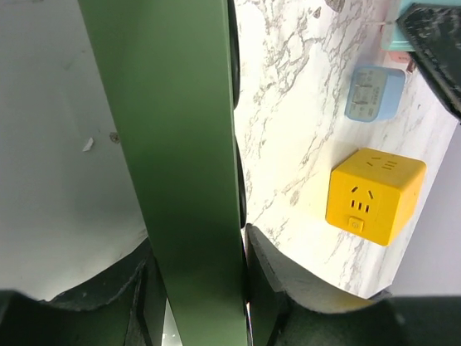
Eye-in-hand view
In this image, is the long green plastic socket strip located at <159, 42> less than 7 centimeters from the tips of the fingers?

nope

